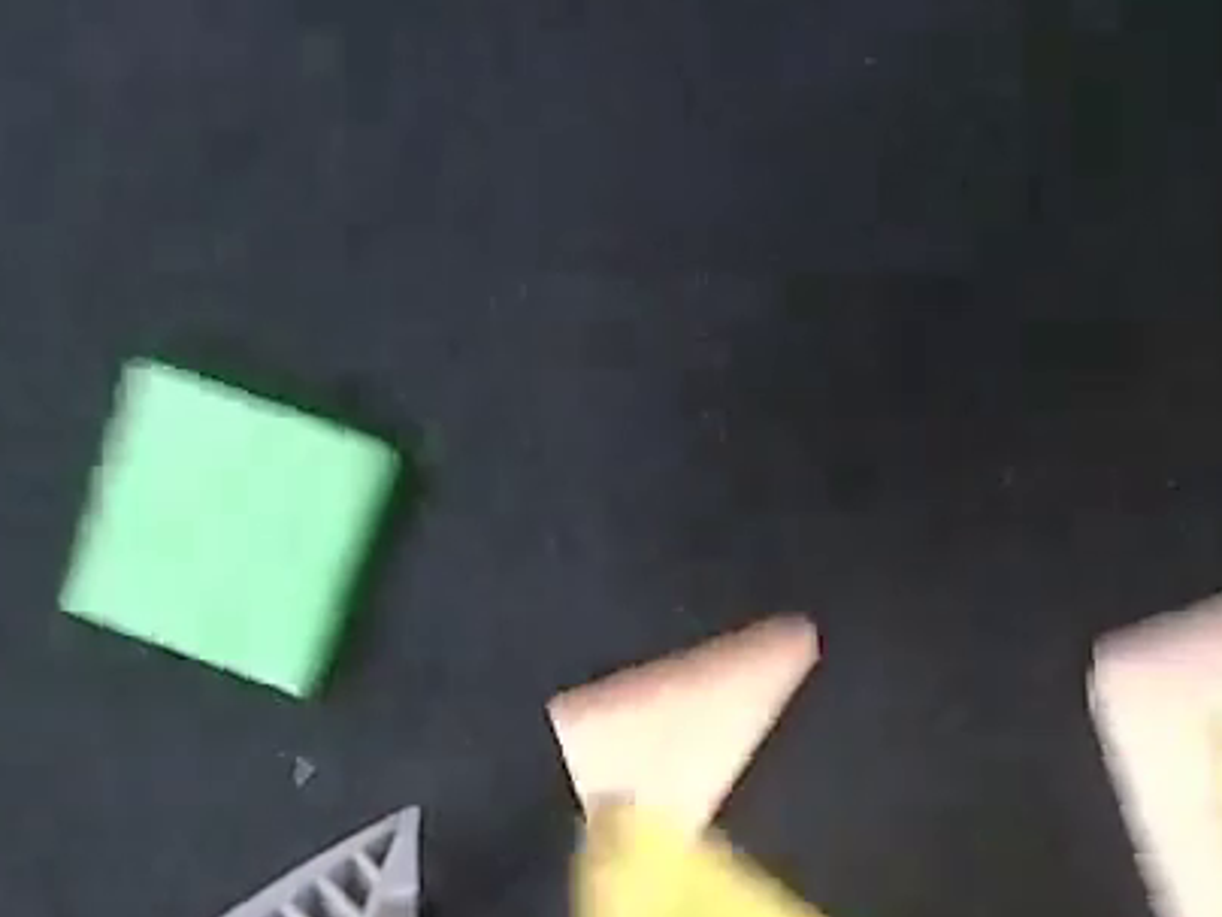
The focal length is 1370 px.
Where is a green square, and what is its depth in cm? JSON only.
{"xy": [231, 522], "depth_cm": 17.0}
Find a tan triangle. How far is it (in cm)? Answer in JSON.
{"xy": [685, 715], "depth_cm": 17.6}
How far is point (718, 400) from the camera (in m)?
0.169
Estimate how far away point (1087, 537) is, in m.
0.166
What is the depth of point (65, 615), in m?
0.182
